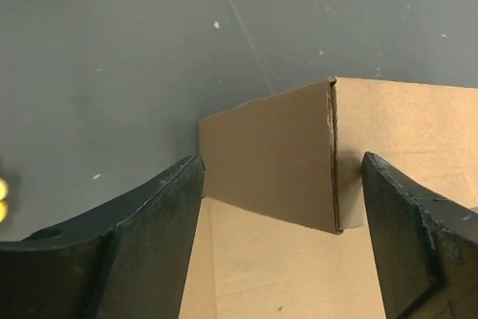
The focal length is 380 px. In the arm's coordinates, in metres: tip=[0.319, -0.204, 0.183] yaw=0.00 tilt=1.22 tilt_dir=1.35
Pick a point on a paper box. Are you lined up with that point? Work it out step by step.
Paper box: at (283, 155)
Spot straight below the gripper: (173, 194)
Error right in the picture: about 0.016 m
Error up in the picture: about 0.009 m
Picture right, in the arm's axes = (cos(yaw), sin(yaw)) = (cos(0.00), sin(0.00)) = (1.000, 0.000)
Picture up, in the arm's axes = (-sin(yaw), cos(yaw)) = (0.000, 1.000)
Move = error right * picture right + error up * picture up = 0.016 * (1.000, 0.000) + 0.009 * (0.000, 1.000) = (0.016, 0.009) m
New position = tip + move = (0.319, -0.204) + (0.016, 0.009) = (0.335, -0.195) m
Distance to move = sqrt(0.016^2 + 0.009^2) = 0.018 m
Lined up (within 0.02 m)? 0.018 < 0.02, so yes
